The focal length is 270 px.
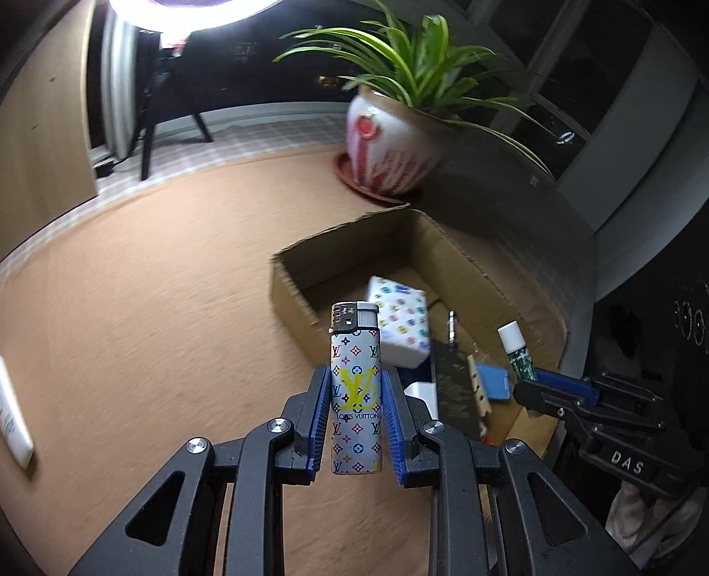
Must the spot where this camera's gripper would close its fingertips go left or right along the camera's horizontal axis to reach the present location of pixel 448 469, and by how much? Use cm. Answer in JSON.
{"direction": "right", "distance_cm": 2.4}

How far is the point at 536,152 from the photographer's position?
1.098 meters

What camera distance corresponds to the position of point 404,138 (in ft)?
0.892

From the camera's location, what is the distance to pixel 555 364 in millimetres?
211

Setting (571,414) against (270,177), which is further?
(270,177)

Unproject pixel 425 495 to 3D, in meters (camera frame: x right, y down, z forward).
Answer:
(0.057, 0.161, 0.180)

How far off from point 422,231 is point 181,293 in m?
0.247

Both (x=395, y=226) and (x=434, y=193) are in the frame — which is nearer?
(x=395, y=226)

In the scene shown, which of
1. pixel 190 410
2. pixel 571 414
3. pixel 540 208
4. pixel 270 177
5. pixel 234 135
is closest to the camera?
pixel 571 414

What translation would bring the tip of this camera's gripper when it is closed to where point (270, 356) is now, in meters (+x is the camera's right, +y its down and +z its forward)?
(-0.070, 0.009, 0.081)

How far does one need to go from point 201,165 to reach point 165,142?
0.136 metres

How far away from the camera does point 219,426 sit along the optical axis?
0.168m

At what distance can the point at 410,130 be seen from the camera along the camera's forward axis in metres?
0.265

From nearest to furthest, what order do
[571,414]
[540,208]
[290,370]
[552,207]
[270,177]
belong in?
1. [571,414]
2. [290,370]
3. [270,177]
4. [540,208]
5. [552,207]

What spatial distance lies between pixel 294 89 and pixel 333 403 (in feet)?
2.119

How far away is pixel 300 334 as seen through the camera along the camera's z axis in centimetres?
20.1

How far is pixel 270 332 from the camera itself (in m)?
0.222

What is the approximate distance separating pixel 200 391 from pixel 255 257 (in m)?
0.141

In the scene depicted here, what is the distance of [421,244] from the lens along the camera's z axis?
28.2cm

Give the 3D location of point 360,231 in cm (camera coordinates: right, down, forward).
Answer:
(0.3, -6.4, 24.1)

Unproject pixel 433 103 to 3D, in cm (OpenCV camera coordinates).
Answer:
(9.6, -24.9, 26.6)

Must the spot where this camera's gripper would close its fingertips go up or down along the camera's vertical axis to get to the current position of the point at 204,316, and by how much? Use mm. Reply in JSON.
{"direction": "up", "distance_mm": 22}

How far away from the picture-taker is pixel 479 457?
0.065 m

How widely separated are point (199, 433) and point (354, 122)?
1.209 ft

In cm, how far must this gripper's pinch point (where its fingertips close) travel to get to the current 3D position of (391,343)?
7.2

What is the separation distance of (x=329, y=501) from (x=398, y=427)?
14.0 cm

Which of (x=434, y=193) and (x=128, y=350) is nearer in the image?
(x=128, y=350)
